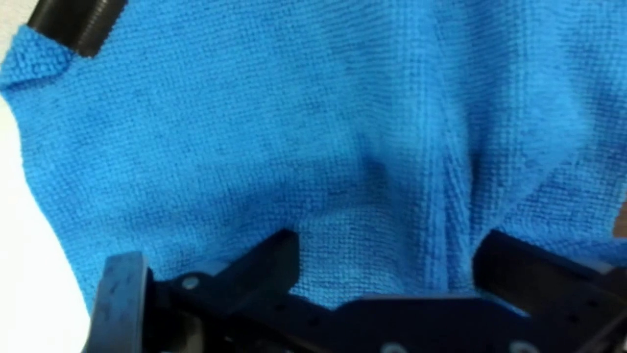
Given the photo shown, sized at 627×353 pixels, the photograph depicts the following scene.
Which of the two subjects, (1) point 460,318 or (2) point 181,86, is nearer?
(1) point 460,318

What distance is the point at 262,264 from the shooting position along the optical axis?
117mm

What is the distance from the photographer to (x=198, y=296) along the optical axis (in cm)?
9.3

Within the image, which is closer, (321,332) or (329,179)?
(321,332)

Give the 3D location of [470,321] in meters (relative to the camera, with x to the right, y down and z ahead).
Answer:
(0.037, 0.034, 0.086)

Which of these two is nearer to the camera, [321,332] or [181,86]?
[321,332]

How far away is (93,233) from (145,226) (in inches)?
0.82

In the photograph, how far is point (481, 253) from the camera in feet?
0.422

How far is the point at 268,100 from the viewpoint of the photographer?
5.56 inches

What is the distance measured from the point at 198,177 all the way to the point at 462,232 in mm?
103

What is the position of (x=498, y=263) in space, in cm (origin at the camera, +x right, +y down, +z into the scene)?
(5.2, 2.4, 10.1)

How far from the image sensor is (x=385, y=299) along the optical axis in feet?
0.274

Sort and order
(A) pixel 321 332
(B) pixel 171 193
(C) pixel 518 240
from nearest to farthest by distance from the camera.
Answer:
(A) pixel 321 332 → (C) pixel 518 240 → (B) pixel 171 193

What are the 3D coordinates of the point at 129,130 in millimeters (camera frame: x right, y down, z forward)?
(-74, -19, 144)

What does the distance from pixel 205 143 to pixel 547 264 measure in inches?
5.04

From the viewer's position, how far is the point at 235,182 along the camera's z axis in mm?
147

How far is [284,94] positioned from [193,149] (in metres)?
0.043

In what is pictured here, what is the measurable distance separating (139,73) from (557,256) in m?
0.161

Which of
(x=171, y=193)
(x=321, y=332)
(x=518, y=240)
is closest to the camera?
(x=321, y=332)

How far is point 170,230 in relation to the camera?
0.498ft

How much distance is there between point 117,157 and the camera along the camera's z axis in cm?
14.6

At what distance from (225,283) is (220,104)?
71 millimetres

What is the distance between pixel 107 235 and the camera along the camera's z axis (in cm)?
15.0
